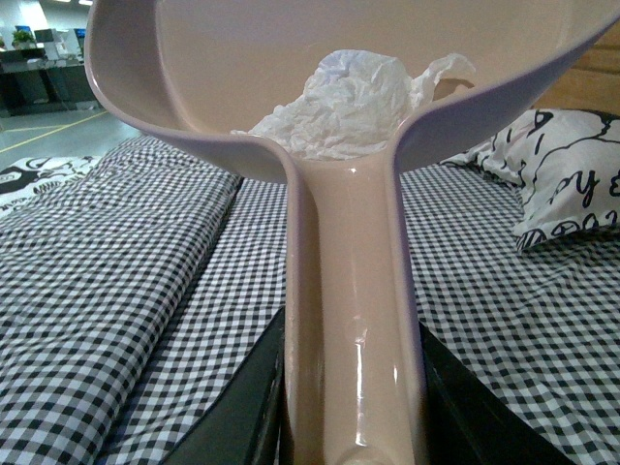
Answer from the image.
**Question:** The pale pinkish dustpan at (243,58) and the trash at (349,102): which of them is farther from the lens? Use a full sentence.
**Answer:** Of the pale pinkish dustpan at (243,58) and the trash at (349,102), the camera is farther from the pale pinkish dustpan.

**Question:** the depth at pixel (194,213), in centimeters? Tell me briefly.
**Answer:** Pixel (194,213) sits 86.2 cm from the camera.

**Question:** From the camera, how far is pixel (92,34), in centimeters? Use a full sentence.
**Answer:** From where the picture was taken, pixel (92,34) is about 17.2 cm away.

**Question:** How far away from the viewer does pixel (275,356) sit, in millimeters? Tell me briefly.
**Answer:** Looking through the camera, pixel (275,356) is about 76 mm away.

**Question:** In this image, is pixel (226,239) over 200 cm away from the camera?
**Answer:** No.

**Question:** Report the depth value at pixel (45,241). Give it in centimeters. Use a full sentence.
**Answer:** In this image, the depth of pixel (45,241) is roughly 76.3 cm.

